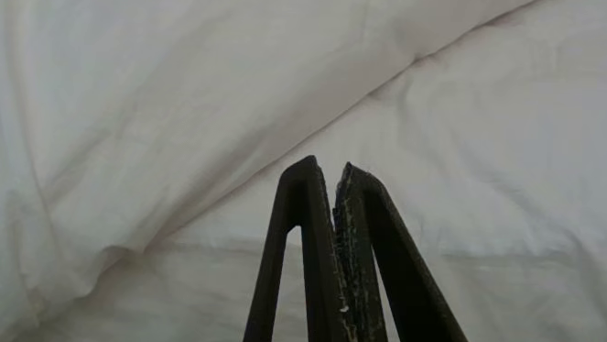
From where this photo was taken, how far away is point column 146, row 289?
0.36 m.
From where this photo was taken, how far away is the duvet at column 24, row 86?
0.32 m.
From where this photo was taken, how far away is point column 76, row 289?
0.33 m.
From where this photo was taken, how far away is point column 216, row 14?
0.36 m.
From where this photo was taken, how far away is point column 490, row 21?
0.56 m.
